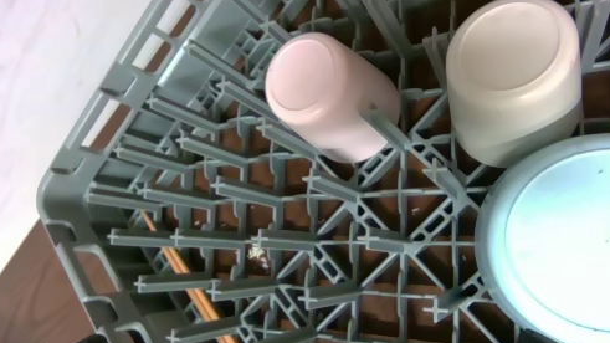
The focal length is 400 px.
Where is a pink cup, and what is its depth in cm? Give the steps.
Position in the image: (328, 91)
Edges: (302, 136), (362, 57)
Apparent size = sqrt((362 - 302)**2 + (136 - 57)**2) = 99 px
Real size ~ 6.3 cm
Distance from the camera = focal length * real size / apparent size = 400 * 6.3 / 99 = 25.5 cm
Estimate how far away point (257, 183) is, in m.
0.37
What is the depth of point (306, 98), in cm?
24.1
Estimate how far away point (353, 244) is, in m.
0.32
